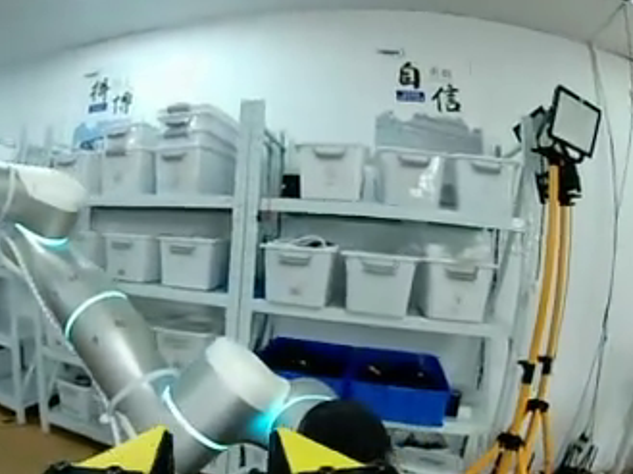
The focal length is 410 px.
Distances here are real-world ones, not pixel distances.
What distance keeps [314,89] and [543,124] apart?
129.7 cm

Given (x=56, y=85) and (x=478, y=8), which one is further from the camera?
(x=56, y=85)

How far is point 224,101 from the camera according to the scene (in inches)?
88.97

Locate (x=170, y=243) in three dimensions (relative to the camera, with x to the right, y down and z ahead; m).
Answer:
(-0.652, 0.024, 1.739)

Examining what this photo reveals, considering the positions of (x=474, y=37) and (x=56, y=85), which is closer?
(x=474, y=37)

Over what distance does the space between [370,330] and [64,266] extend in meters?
1.808

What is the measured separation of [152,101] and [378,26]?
1.456 metres

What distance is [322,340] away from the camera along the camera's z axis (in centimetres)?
214.2

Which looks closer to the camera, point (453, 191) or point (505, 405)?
point (505, 405)

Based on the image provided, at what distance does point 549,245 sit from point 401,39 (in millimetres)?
1429

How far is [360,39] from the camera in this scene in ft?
7.117

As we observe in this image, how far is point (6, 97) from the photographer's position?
8.269 ft

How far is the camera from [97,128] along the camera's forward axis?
2.364 m

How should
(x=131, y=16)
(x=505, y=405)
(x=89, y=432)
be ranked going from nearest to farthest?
(x=505, y=405) → (x=89, y=432) → (x=131, y=16)

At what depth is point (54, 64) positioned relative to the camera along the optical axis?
2465mm

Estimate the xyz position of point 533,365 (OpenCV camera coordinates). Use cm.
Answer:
(84.8, 43.8, 132.6)

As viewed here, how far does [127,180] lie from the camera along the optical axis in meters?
1.763

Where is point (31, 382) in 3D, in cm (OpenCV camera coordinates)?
(-178.5, 91.0, 199.6)

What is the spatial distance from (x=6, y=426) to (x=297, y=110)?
2533mm

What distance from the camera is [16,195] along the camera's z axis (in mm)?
431

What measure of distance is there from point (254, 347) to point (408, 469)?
0.941 m

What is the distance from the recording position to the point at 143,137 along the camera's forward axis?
1.784m

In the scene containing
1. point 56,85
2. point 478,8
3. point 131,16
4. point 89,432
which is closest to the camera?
point 89,432
